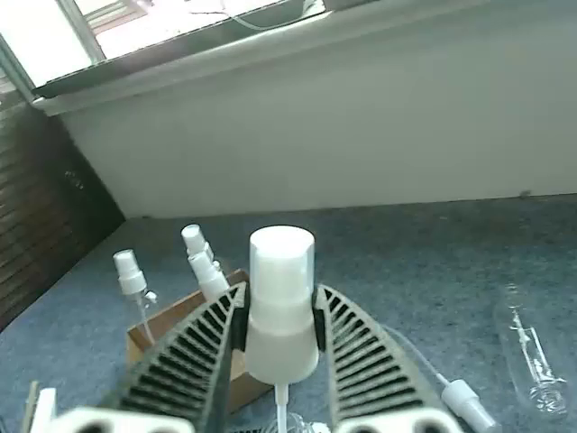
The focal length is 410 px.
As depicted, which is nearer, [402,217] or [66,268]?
[402,217]

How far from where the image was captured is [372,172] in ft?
1.832

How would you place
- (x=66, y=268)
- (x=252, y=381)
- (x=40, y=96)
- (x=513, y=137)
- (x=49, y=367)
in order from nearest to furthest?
(x=252, y=381), (x=513, y=137), (x=49, y=367), (x=40, y=96), (x=66, y=268)

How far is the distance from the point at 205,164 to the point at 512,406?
1.720 feet

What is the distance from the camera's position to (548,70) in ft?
1.350

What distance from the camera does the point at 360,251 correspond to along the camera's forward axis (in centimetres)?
51.2

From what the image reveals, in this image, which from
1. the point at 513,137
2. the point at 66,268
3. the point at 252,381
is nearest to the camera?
the point at 252,381

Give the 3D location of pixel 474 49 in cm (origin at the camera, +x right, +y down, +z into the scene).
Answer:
(18.2, -17.4, 42.2)

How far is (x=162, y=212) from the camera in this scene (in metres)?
0.780

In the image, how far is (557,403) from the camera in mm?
298

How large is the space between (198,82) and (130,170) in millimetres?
261

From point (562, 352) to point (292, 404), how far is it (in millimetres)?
230

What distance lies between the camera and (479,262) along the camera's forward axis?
433mm

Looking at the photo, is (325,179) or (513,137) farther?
(325,179)

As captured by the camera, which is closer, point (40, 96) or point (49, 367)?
point (49, 367)

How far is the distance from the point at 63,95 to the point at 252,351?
0.651 m

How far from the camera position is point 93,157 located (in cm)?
75.1

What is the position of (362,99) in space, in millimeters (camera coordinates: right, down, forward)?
(79, -144, 498)

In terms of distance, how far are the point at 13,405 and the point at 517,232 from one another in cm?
62.3

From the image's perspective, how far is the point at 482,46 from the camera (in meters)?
0.419

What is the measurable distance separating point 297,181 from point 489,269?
0.297 metres

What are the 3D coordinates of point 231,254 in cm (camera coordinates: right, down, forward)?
(-10.0, 5.6, 60.3)

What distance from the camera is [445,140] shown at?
49.3cm
